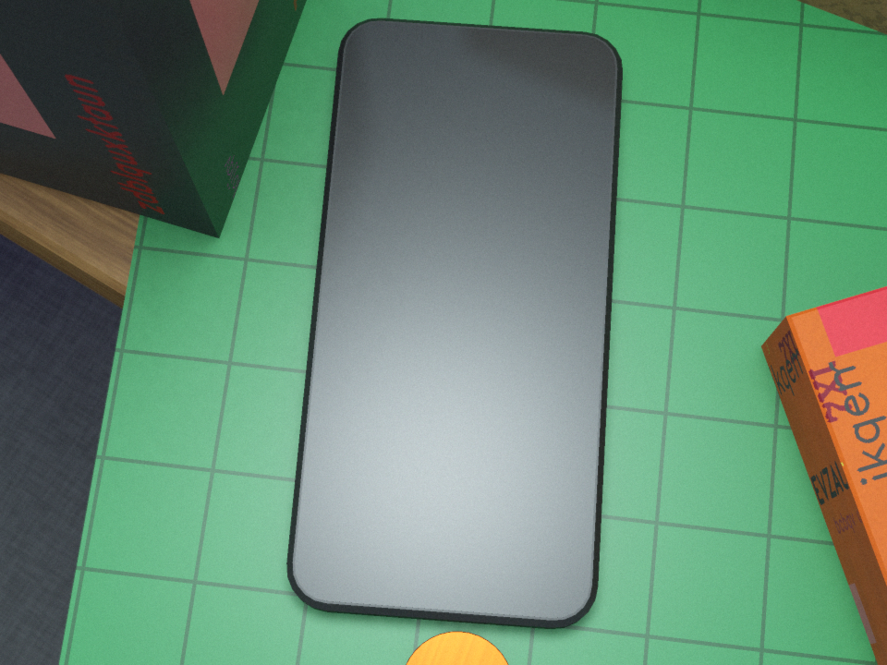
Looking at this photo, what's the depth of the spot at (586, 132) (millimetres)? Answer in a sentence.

It's 361 mm away.

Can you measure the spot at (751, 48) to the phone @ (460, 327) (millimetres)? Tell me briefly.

roughly 105 mm

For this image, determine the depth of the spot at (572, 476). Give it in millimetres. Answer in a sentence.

Its depth is about 340 mm.

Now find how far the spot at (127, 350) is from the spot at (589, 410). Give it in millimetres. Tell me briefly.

About 110 mm, straight-line.

